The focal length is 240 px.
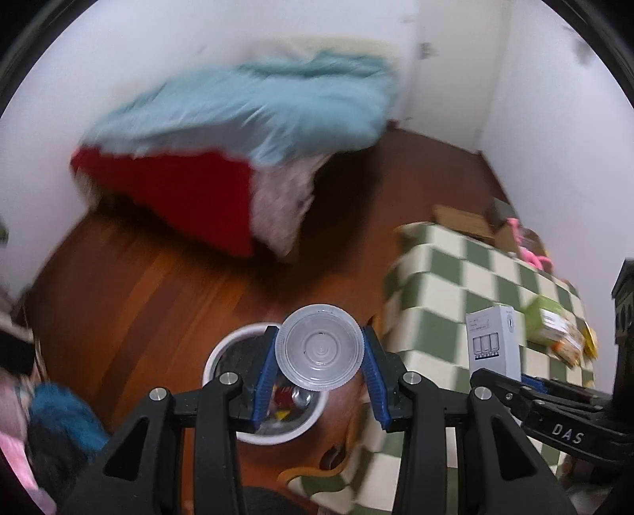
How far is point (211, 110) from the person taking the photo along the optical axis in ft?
1.762

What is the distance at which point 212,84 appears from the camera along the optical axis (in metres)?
1.092

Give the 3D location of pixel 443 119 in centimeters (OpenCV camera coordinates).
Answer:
(130.5, -156.5, 195.4)

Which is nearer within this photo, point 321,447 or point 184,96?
point 321,447

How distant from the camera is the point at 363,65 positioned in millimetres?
1413

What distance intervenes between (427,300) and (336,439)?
51.8cm

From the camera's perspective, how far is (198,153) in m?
0.626

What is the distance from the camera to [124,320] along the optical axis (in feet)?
2.468

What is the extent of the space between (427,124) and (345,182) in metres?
1.582

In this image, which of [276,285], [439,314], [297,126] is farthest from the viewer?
[276,285]

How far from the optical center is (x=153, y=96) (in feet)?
3.328

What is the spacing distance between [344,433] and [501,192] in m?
2.042

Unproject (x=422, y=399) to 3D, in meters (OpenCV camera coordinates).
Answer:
(0.035, 0.044, 0.068)

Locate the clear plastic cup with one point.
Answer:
[319, 351]

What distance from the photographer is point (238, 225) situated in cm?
78.8

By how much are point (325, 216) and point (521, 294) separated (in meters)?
0.928

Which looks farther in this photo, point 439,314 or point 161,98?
point 161,98

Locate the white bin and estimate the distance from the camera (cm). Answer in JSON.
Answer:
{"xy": [218, 351], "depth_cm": 49.0}

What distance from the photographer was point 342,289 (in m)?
0.924
